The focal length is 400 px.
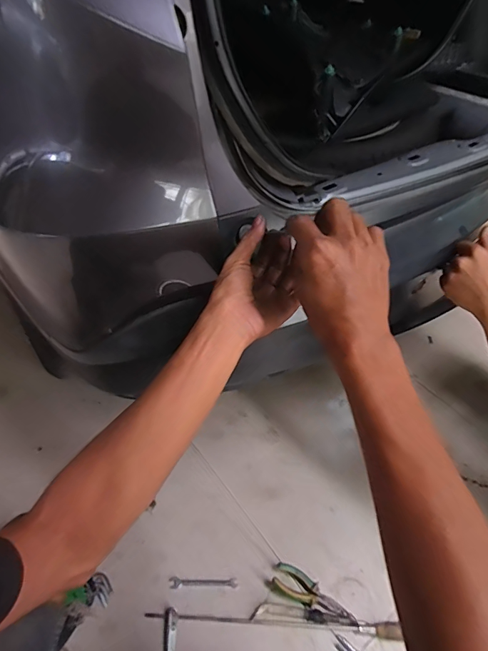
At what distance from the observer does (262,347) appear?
0.556 meters

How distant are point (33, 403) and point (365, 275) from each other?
928 millimetres

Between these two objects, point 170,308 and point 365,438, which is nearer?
point 365,438

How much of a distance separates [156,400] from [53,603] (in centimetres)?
30.8

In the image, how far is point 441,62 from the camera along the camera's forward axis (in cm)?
104.6

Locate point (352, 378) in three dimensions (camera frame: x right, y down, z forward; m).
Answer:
(0.086, 0.042, 0.317)

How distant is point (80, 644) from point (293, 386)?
26.37 inches

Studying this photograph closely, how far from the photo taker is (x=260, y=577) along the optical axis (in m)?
0.784

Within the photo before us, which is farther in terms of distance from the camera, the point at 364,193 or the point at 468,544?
the point at 364,193

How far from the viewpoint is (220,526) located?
86.2cm

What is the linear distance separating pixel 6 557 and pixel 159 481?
0.129m

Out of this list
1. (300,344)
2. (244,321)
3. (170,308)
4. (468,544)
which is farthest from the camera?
(300,344)

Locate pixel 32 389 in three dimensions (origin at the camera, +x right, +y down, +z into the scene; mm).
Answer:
(-527, 159, 1001)

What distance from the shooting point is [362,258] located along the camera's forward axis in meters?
0.345

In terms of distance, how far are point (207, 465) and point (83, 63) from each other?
2.613 ft

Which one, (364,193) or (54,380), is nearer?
(364,193)

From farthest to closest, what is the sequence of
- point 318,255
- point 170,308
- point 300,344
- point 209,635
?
point 209,635
point 300,344
point 170,308
point 318,255

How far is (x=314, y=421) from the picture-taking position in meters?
1.015

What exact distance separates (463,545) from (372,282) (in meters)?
0.201

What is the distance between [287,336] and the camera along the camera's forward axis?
21.65 inches

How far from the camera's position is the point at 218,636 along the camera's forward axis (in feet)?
2.343

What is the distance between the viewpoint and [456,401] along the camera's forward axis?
1.086 meters

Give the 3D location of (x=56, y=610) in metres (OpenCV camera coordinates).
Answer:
(-0.221, 0.336, 0.474)
